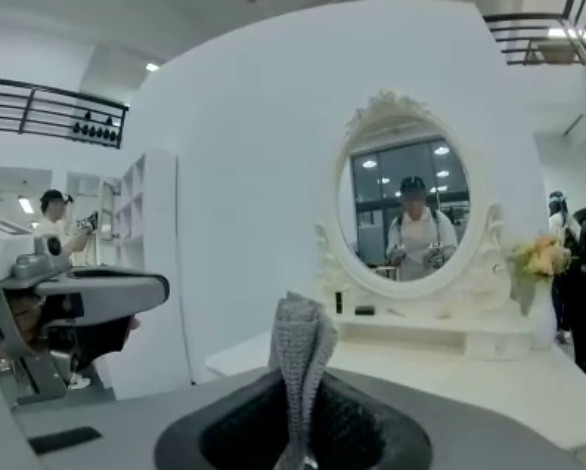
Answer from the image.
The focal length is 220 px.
proximity winner the surface at <332, 393> vs the surface at <266, 219> ... the surface at <332, 393>
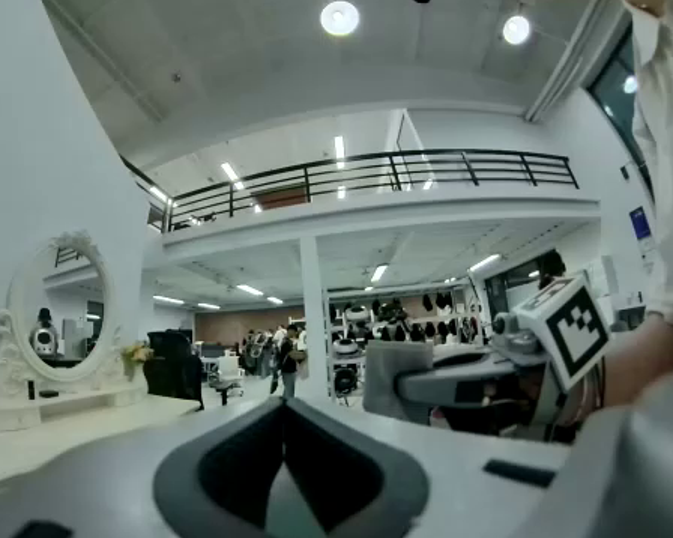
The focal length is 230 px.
proximity winner the surface at <90, 215> vs the surface at <248, 212> ... the surface at <90, 215>
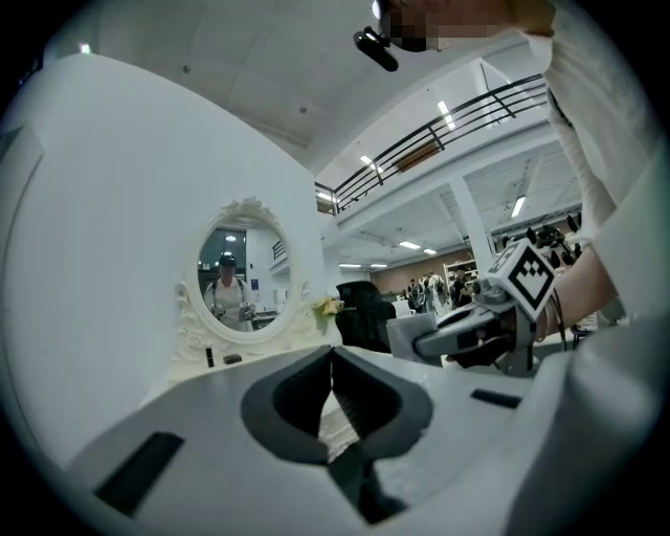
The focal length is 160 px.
proximity winner the surface at <427, 250> vs the surface at <351, 312> ... the surface at <351, 312>
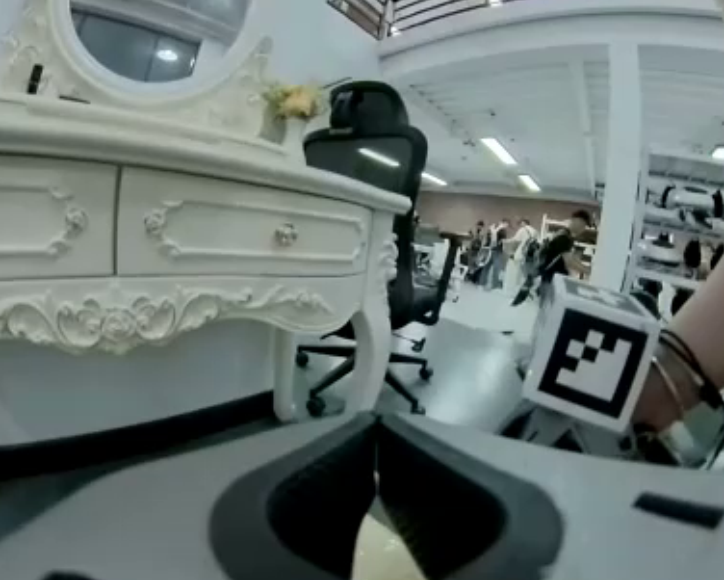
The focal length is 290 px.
proximity winner the surface at <515, 58> vs the surface at <626, 288> ... the surface at <626, 288>
